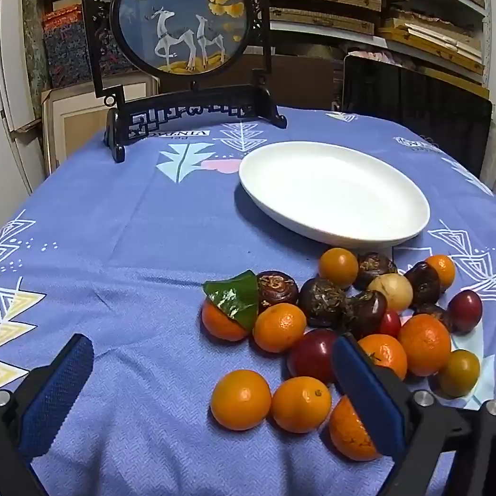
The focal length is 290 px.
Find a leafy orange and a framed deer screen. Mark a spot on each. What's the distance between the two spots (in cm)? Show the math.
Leafy orange: at (223, 319), depth ~ 19.8 cm
Framed deer screen: at (181, 19), depth ~ 44.1 cm
Offset in the image plane ~ 52.3 cm
Depth offset = 44.1 - 19.8 = 24.3 cm
Distance = sqrt(offset in the image plane**2 + depth offset**2) = sqrt(52.3**2 + 24.3**2) = 57.7 cm
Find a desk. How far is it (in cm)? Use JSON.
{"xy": [121, 247], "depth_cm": 30.3}
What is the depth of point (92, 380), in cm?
18.5
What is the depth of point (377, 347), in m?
0.16
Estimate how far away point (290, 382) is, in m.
0.15
